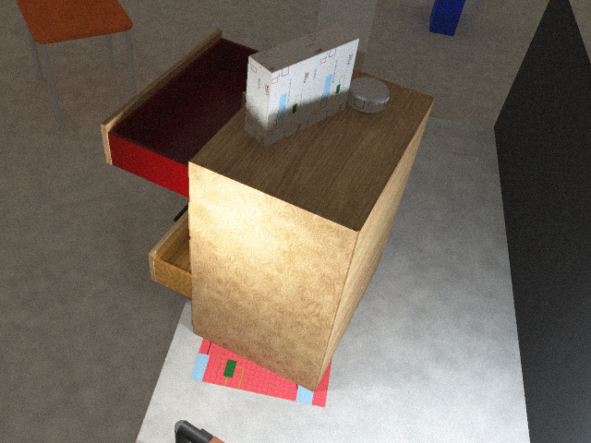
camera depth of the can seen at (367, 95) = 118.3 centimeters
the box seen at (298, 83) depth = 104.6 centimeters
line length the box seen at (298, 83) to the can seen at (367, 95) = 19.5 centimeters
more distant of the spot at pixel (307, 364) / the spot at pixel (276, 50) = the spot at pixel (307, 364)
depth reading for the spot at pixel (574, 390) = 118.6 centimeters
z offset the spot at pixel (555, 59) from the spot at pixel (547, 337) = 30.1 centimeters
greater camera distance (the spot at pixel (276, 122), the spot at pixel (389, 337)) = the spot at pixel (389, 337)
